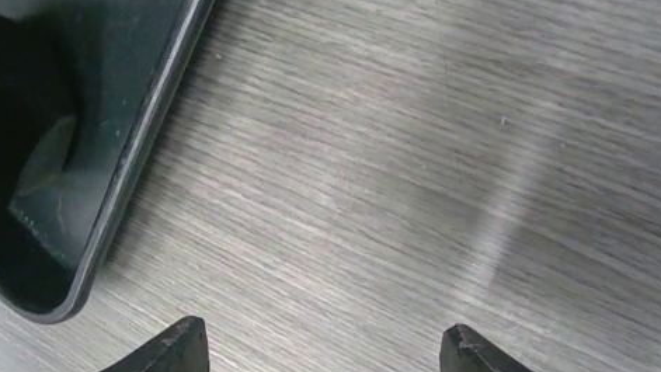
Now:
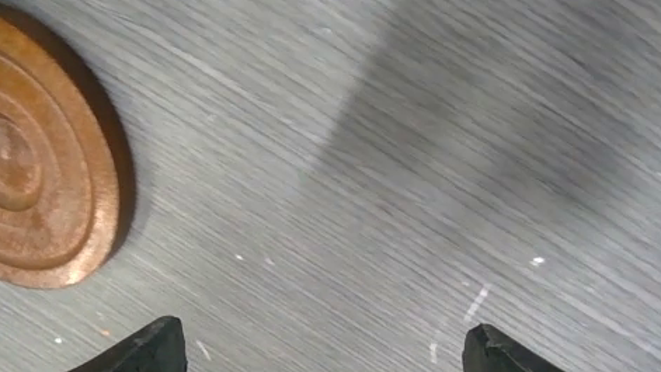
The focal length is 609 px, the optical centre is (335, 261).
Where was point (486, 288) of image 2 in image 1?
out of view
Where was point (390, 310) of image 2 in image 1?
out of view
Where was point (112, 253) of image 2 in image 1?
out of view
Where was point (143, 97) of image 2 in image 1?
out of view
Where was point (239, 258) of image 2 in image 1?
out of view
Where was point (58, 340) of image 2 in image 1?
out of view
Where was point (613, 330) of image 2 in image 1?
out of view
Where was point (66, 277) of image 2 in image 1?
out of view
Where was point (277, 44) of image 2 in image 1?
out of view
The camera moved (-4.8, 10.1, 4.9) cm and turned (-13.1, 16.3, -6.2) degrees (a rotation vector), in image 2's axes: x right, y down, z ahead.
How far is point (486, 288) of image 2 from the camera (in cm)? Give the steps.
Match in image 1: out of view, so can't triangulate
Depth by eye ≈ 19.7 cm
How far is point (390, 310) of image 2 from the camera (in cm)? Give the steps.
Match in image 1: out of view, so can't triangulate
Depth by eye ≈ 21.2 cm
